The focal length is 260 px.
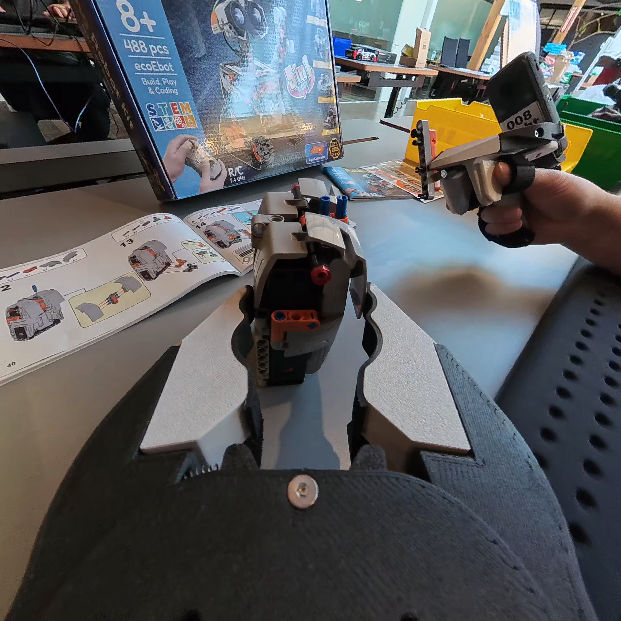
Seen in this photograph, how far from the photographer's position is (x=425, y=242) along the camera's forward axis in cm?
34.8

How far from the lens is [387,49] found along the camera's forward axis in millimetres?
4864

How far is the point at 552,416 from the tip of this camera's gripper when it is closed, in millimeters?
180

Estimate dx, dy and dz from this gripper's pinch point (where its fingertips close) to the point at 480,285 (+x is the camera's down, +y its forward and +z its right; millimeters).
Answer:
(-14, 143, 194)

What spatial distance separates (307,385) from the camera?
0.188m

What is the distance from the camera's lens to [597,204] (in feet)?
0.862

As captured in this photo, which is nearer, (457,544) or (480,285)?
(457,544)

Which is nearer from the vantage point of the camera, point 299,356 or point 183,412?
point 183,412

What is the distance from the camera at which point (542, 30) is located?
4.964 m

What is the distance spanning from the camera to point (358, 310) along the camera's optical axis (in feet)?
0.424

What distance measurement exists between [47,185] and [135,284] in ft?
0.846

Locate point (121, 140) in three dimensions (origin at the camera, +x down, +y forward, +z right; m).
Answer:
(-0.307, 0.472, -0.343)

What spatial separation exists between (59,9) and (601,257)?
1842 millimetres

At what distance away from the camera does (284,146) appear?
1.259 feet

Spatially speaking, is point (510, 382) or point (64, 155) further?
point (64, 155)

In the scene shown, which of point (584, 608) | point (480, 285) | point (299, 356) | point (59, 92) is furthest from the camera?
point (59, 92)

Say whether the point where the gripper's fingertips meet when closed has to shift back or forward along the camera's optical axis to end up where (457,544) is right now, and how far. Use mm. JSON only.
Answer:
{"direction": "back", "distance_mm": 109}

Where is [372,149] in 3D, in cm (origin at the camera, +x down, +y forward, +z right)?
(-38.1, 61.8, 14.6)

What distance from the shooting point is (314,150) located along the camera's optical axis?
42.4 centimetres

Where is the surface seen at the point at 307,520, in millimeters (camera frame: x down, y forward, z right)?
(37, 46, -1)

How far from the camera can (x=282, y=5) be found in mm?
332

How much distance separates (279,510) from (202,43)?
1.371ft

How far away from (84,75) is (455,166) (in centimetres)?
162.2

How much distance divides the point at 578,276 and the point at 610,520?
273mm

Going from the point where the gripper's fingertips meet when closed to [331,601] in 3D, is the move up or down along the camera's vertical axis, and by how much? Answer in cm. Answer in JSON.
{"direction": "down", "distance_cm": 5.7}

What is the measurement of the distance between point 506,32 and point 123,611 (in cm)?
159.0

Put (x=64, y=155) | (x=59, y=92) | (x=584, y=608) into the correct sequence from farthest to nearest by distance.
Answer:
(x=59, y=92) → (x=64, y=155) → (x=584, y=608)
